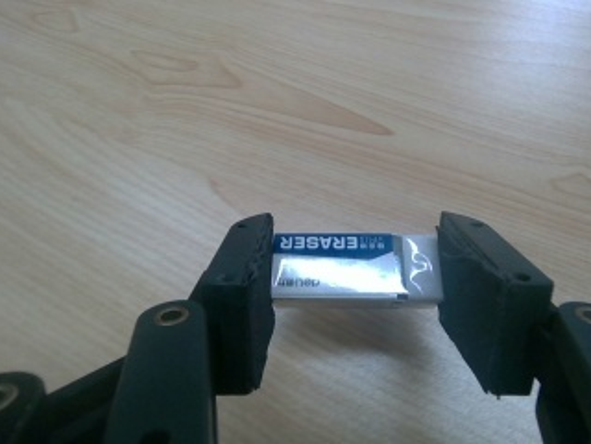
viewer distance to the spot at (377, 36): 0.190 meters
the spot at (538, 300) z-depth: 0.066 meters
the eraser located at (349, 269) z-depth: 0.088 meters
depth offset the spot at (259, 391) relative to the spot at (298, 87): -0.056 meters
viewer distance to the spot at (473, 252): 0.078 meters
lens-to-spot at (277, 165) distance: 0.161 meters
